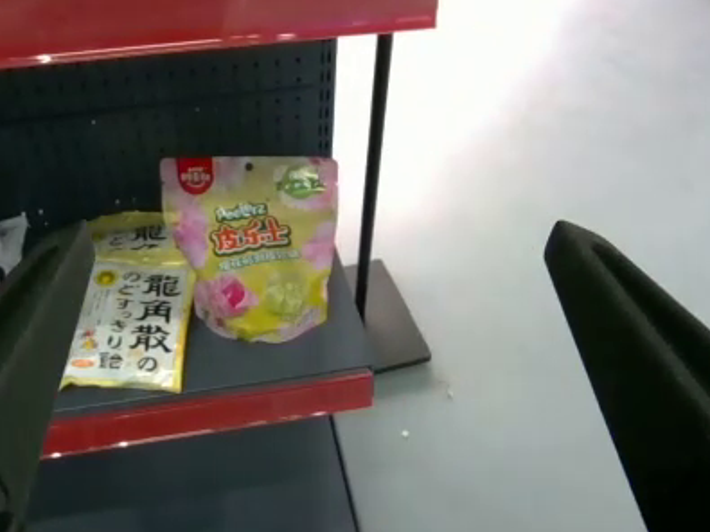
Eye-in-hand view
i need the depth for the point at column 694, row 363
Its depth is about 3.8 inches.
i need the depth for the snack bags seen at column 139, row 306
Its depth is about 25.1 inches.
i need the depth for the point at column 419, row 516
Its depth is about 40.7 inches.
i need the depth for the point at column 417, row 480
Its depth is about 42.5 inches.
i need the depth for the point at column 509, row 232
Its depth is about 60.2 inches.
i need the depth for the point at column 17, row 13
Its depth is about 11.1 inches.
